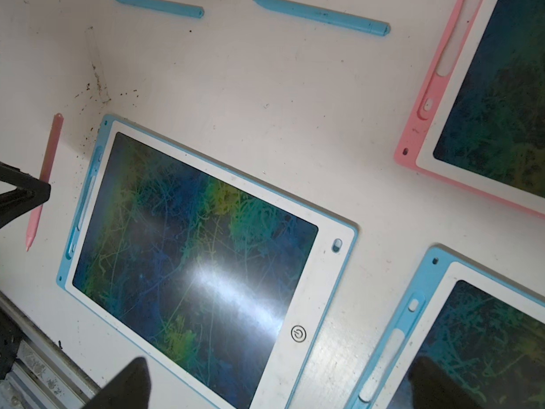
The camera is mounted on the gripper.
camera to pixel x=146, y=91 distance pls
about 11.9 inches
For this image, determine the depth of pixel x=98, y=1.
about 12.9 inches
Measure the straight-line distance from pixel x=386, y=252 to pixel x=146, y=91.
about 10.6 inches
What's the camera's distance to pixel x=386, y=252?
about 8.8 inches
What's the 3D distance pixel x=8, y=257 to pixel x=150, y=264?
about 9.1 inches
